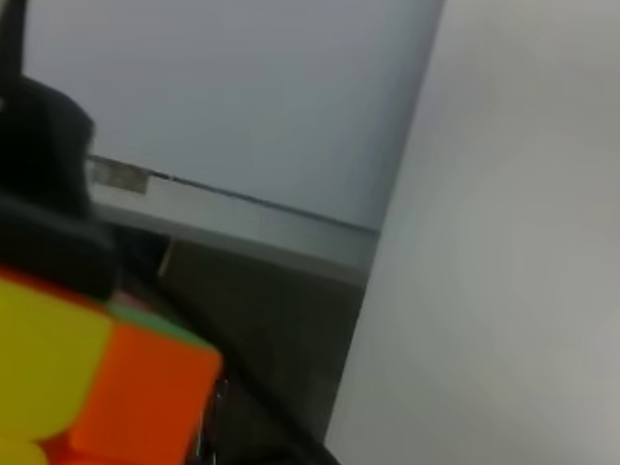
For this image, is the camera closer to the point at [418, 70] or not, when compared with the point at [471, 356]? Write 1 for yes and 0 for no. 0
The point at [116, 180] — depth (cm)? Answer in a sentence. I'd estimate 91.1 centimeters.
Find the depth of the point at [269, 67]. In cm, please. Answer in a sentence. The camera is 91.2 centimeters from the point at [269, 67].
